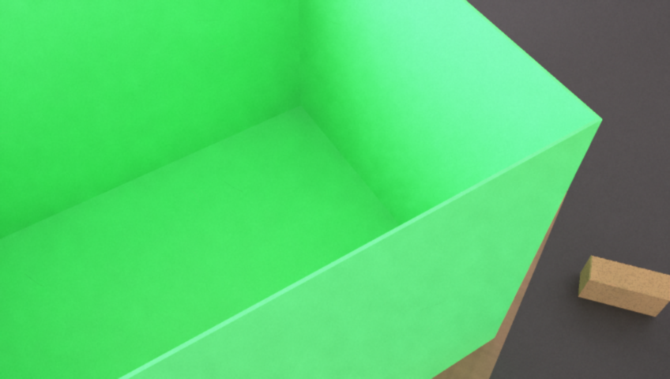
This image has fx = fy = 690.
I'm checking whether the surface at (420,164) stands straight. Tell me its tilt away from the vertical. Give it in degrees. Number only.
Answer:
0
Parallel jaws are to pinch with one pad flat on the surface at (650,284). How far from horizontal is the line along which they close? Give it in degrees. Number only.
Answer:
90
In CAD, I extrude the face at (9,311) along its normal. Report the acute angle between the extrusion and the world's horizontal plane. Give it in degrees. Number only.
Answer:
90
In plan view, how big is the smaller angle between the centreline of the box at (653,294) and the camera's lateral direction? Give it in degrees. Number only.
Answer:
16
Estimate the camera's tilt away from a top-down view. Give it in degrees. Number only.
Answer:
36
